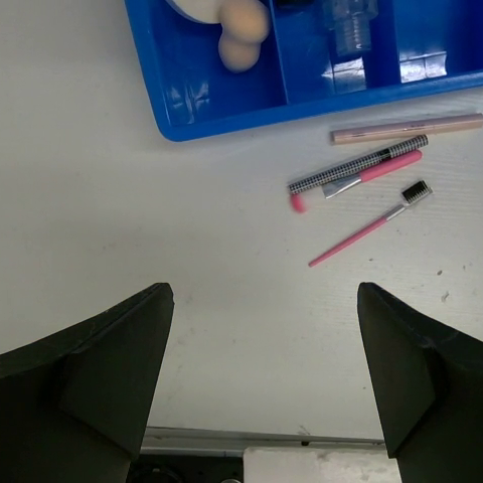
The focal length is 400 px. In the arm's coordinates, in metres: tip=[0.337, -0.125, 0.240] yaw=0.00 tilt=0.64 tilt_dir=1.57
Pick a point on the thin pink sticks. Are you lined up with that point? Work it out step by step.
Thin pink sticks: at (391, 165)
Spot straight below the gripper: (271, 204)
Error right in the image ≈ 0.108 m
Error up in the image ≈ 0.036 m
Image right, in the arm's axes = (cos(yaw), sin(yaw)) = (cos(0.00), sin(0.00)) = (1.000, 0.000)
Image up, in the arm's axes = (-sin(yaw), cos(yaw)) = (0.000, 1.000)
Move = error right × image right + error up × image up = 0.108 × (1.000, 0.000) + 0.036 × (0.000, 1.000) = (0.108, 0.036) m
Goal = tip + move = (0.337, -0.125) + (0.108, 0.036) = (0.445, -0.089) m
Distance to move = √(0.108² + 0.036²) = 0.114 m
Lined up (within 0.02 m)? 0.114 ≥ 0.02, so no
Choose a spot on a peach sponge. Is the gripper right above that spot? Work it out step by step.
Peach sponge: at (239, 48)
Spot straight below the gripper: (271, 204)
Error right in the image ≈ -0.021 m
Error up in the image ≈ 0.124 m
Image right, in the arm's axes = (cos(yaw), sin(yaw)) = (cos(0.00), sin(0.00)) = (1.000, 0.000)
Image up, in the arm's axes = (-sin(yaw), cos(yaw)) = (0.000, 1.000)
Move = error right × image right + error up × image up = -0.021 × (1.000, 0.000) + 0.124 × (0.000, 1.000) = (-0.021, 0.124) m
Goal = tip + move = (0.337, -0.125) + (-0.021, 0.124) = (0.316, -0.001) m
Distance to move = √((-0.021)² + 0.124²) = 0.126 m
Lined up (within 0.02 m)? 0.126 ≥ 0.02, so no
